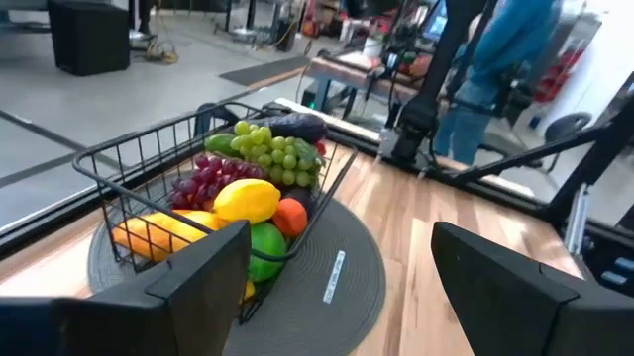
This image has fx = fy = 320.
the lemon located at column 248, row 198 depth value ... 32 centimetres.
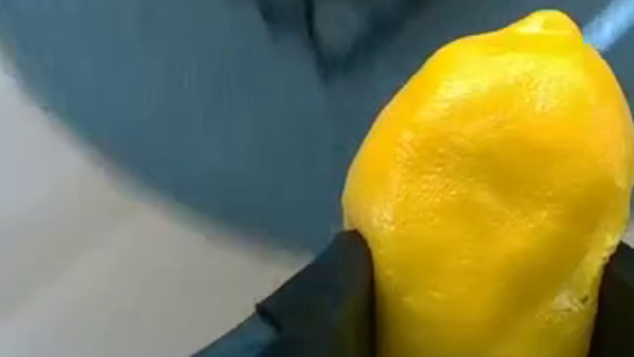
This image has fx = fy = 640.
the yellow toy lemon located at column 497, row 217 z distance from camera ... 9 centimetres.
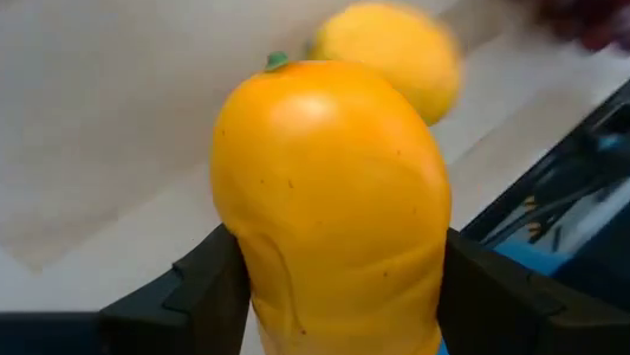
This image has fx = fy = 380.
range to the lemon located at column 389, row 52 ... 13 centimetres.
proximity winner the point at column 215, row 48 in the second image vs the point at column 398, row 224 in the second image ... The point at column 398, row 224 in the second image.
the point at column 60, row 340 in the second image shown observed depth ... 22 centimetres.
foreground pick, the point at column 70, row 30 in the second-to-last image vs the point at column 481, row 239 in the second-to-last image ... The point at column 481, row 239 in the second-to-last image.
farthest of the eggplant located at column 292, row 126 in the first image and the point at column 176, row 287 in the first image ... The eggplant located at column 292, row 126 in the first image.
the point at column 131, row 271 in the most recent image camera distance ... 16 centimetres.
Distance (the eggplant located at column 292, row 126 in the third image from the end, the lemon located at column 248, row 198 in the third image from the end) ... 16 centimetres.
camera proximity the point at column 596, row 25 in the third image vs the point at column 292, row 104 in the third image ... The point at column 292, row 104 in the third image.
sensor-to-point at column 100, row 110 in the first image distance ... 243 centimetres.
